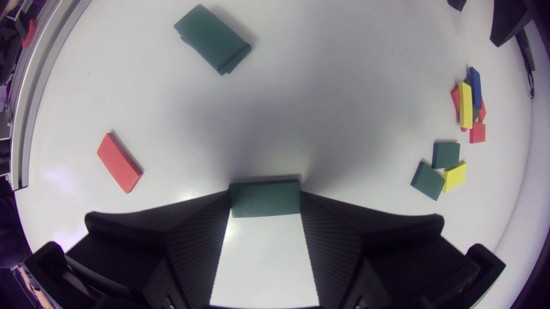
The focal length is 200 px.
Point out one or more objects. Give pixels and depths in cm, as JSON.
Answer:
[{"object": "green brick", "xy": [264, 198], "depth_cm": 13.8}]

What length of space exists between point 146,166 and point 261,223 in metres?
0.09

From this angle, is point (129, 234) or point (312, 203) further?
point (312, 203)

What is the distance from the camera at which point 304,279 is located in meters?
0.13

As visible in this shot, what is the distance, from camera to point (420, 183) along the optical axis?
4.62 inches

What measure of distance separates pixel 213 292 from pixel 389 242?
5.93 inches

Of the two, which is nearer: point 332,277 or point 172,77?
point 332,277

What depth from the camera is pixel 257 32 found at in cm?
10.8

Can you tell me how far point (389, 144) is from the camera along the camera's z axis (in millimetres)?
119

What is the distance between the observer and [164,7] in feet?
0.34

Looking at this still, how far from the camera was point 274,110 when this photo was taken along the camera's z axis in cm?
11.4

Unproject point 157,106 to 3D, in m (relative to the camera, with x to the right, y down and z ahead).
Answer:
(-0.071, -0.025, 0.111)

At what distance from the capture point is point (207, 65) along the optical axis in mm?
110

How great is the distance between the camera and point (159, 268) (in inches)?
1.78

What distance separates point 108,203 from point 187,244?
0.366 feet

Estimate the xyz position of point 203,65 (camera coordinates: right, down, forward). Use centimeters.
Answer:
(-4.0, -4.9, 11.0)

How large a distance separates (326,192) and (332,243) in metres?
0.05

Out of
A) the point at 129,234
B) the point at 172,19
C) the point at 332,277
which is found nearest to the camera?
the point at 129,234
